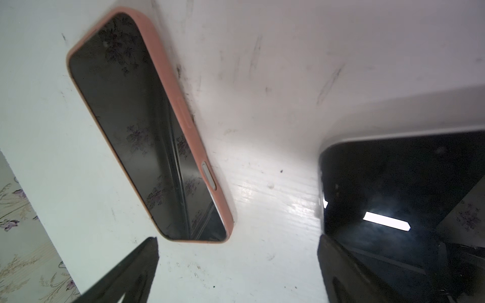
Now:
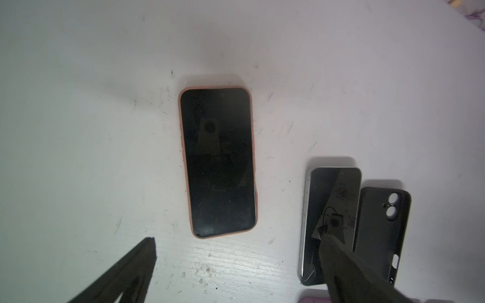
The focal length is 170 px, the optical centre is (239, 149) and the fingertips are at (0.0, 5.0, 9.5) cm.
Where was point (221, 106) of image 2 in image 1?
[120, 55]
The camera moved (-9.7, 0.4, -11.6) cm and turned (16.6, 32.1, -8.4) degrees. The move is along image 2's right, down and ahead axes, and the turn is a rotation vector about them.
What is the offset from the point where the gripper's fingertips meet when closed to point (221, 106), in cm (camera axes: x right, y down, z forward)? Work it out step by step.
Same point in image 1: (120, 55)
Lens distortion: small
With the camera's turn undone = (120, 55) rotated by (-16.6, -32.1, 8.4) degrees = (-58, 29)
Disparity in x = -58 - 221 = -279 px
Pixels from centre = -58 - 239 = -297 px
Depth = (focal length × move right - pixels from centre × move ahead) / disparity = (170 × (-9.7) - (-297) × (-11.6)) / (-279) = (-1649 - 3445.2) / (-279) = -5094.2 / (-279) = 18.3 cm
Right of the camera ≈ -1.9 cm
Down from the camera ≈ -4.3 cm
Offset = (right, down, depth) - fingertips = (-1.9, -4.3, 18.3) - (0.0, 5.0, 9.5) = (-1.9, -9.3, 8.8) cm
Between the fingers? no
